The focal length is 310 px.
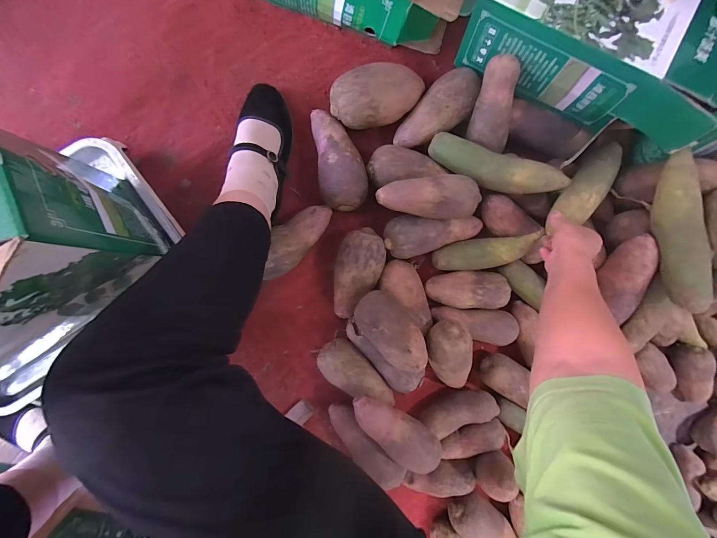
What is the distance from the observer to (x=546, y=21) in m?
0.428

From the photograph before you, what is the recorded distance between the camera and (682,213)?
472 millimetres

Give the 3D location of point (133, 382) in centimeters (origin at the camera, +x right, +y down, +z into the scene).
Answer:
(-16.4, 8.3, 23.0)

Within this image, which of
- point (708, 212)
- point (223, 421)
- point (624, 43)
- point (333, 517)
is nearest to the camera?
point (223, 421)

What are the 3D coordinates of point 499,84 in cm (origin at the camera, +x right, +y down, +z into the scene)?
(22.0, -28.6, 48.9)

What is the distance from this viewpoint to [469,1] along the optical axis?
46.6 cm

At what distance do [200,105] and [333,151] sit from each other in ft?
0.835

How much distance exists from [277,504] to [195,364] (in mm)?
152

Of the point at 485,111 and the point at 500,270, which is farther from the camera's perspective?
the point at 500,270

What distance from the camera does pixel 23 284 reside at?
10.03 inches

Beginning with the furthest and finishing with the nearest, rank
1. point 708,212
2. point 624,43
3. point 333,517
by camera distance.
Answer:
point 708,212 > point 624,43 > point 333,517

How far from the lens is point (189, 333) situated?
0.896ft

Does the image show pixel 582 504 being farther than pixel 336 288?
No

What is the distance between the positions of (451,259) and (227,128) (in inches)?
18.43

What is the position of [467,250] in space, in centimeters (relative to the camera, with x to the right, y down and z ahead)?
(20.1, -3.5, 58.2)

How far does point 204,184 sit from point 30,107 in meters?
0.276

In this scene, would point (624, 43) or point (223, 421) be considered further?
point (624, 43)

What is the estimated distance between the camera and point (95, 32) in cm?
50.6

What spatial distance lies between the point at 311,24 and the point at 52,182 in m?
0.504

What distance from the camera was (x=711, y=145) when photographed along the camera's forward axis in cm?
49.9

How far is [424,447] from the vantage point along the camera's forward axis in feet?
1.715

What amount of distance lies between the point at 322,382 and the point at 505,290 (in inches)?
15.12

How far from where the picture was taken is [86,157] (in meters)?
0.432
